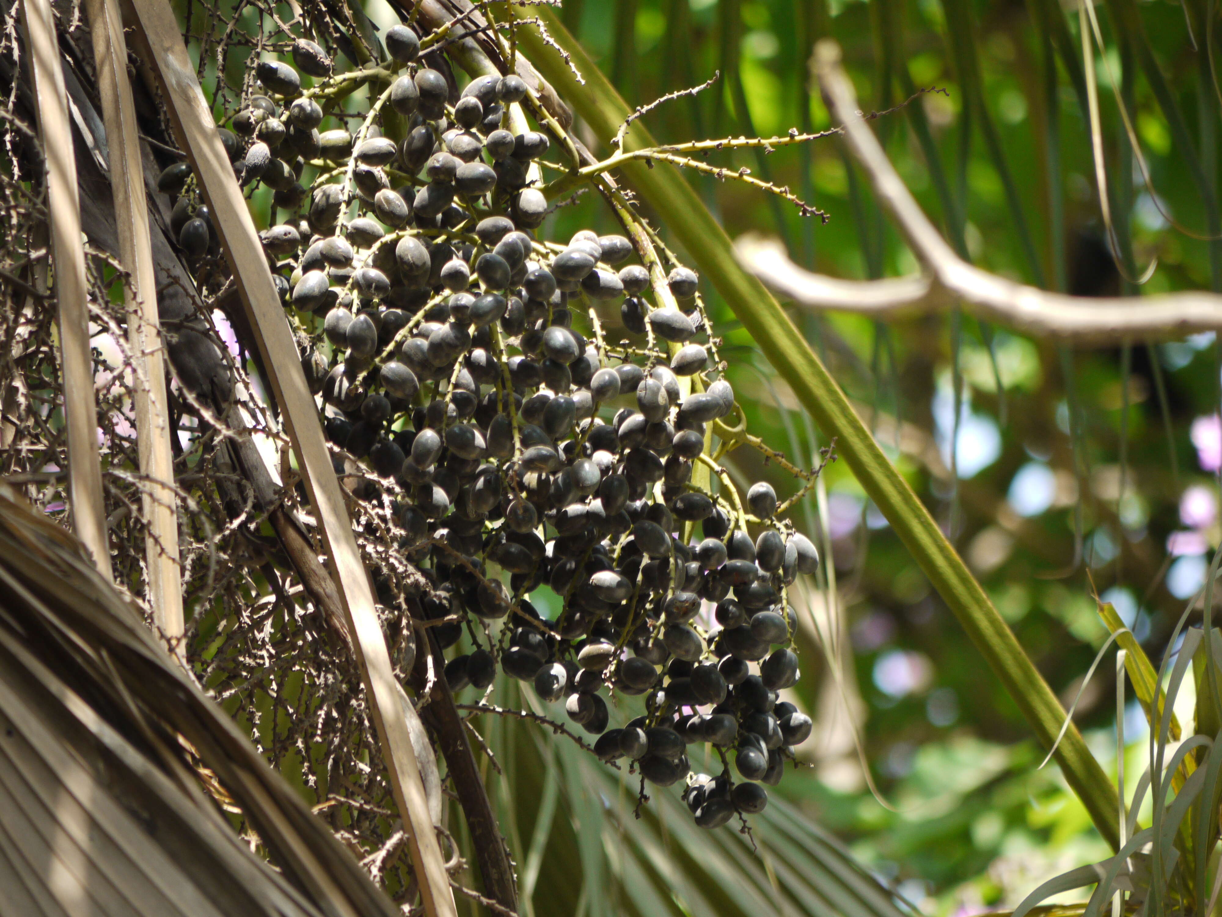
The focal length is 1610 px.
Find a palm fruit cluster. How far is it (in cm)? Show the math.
Location: (528, 417)
Endpoints: (296, 44), (766, 796)
Apparent size = sqrt((766 - 296)**2 + (796 - 44)**2) = 887 px
Real size ~ 37.0 cm
Distance from the camera = focal length * real size / apparent size = 1610 * 37.0 / 887 = 67.2 cm
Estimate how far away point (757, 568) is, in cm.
68.1
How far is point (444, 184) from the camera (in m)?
0.66
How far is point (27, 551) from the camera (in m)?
0.51
